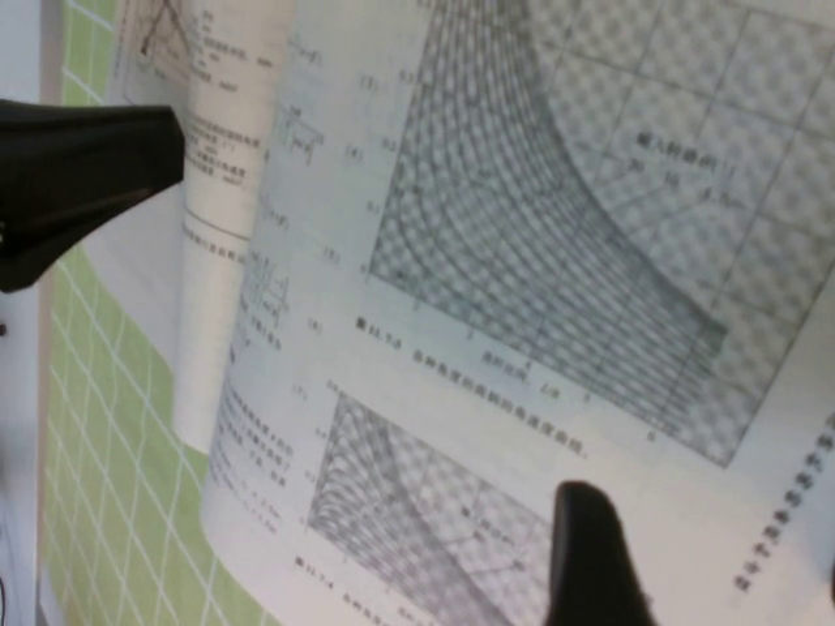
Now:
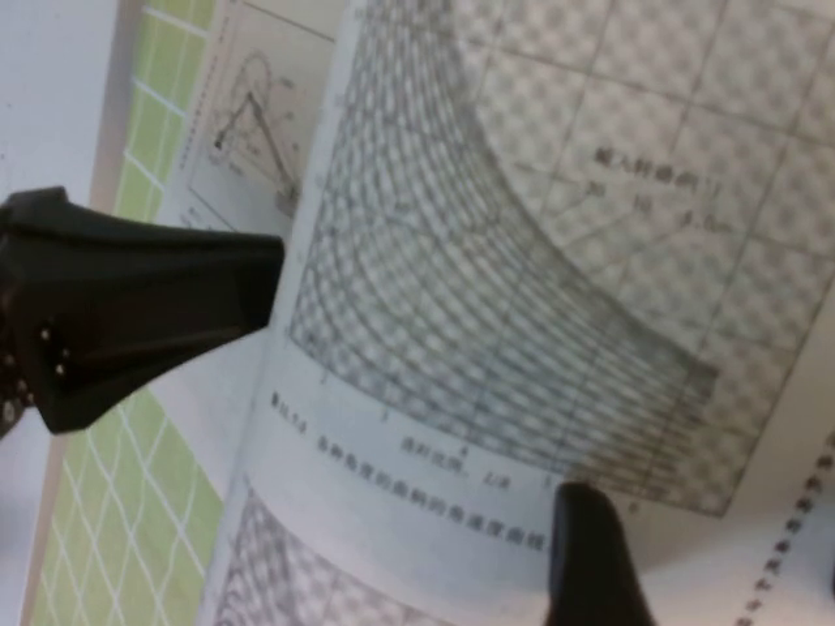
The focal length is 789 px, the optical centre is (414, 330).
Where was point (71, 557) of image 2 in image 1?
[67, 448]
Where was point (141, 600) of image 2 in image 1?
[124, 469]
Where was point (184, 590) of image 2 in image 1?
[155, 450]
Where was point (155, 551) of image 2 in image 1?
[130, 424]
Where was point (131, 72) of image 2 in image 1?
out of view
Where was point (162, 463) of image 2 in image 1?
[126, 348]
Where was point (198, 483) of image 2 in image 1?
[155, 357]
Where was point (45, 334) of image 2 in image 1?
out of view
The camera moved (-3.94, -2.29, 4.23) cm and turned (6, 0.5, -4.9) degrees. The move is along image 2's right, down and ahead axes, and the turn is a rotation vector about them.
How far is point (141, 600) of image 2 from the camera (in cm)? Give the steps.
In image 1: (124, 469)
Lens distortion: small
Without the rotation = (124, 469) rotated by (-6, -0.5, 4.9) degrees = (95, 530)
Shift in y = 530 − 600 = -70 px
Pixels from centre = 530 − 330 = 200 px
Depth = (focal length × move down − pixels from centre × move ahead) / shift = (789 × (-2.29) − 200 × 4.23) / (-70) = (-1806.81 − 846) / (-70) = -2652.81 / (-70) = 37.9 cm
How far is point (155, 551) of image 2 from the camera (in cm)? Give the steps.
In image 1: (130, 424)
Lens distortion: small
Without the rotation = (130, 424) rotated by (-6, -0.5, 4.9) degrees = (107, 484)
Shift in y = 484 − 551 = -67 px
Pixels from centre = 484 − 330 = 154 px
Depth = (focal length × move down − pixels from centre × move ahead) / shift = (789 × (-2.29) − 154 × 4.23) / (-67) = (-1806.81 − 651.42) / (-67) = -2458.23 / (-67) = 36.7 cm
